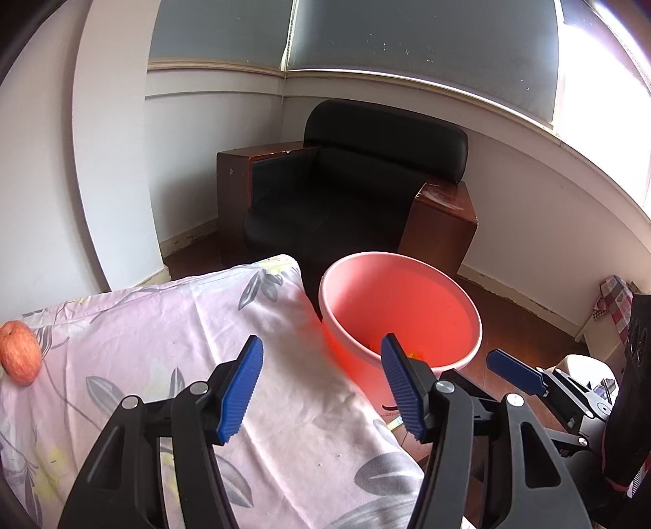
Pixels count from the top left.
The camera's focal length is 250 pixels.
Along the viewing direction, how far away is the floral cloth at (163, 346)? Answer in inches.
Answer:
That's 9.4 in.
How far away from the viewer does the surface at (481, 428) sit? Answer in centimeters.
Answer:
6.1 cm or so.
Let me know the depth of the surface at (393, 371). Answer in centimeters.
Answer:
Its depth is about 10.0 cm.
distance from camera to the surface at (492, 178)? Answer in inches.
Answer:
Approximately 38.4 in.
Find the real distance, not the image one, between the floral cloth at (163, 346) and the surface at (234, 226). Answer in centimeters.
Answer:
Just about 76.2 cm.
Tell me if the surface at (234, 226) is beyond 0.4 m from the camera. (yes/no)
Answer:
yes
